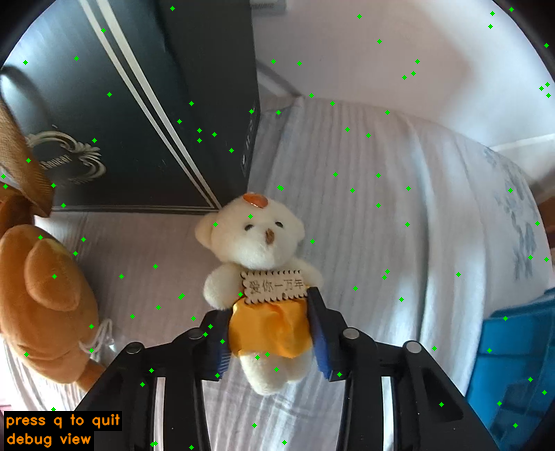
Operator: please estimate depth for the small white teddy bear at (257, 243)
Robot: ~106 mm.
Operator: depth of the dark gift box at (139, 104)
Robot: ~54 mm.
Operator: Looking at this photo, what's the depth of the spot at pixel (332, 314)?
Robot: ~92 mm.
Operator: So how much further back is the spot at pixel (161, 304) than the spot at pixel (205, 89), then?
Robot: ~67 mm.
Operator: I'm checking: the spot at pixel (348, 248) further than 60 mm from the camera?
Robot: Yep.
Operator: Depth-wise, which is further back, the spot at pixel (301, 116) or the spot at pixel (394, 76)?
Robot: The spot at pixel (301, 116).
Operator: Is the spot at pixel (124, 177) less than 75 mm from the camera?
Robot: Nope.
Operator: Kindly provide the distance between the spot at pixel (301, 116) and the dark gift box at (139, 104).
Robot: ~155 mm.
